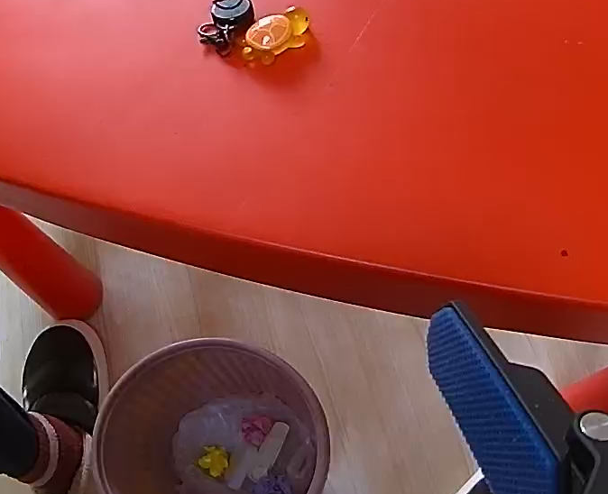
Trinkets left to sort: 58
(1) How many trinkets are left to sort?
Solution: There are 58 trinkets left to sort.
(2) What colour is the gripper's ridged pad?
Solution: The ridged pad is blue.
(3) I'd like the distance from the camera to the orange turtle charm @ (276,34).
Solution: 28.1 cm.
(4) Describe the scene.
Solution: A red table with a curved edge holds a small turtle-shaped trinket and a dark item beside it. Below it, a round bin with a few colourful things inside stands on a light wood-look floor. Someone's dark shoe is beside the bin, and part of a gripper shows at the lower right.
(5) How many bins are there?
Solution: There is one bin.
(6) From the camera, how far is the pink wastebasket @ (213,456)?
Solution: 61.1 cm.
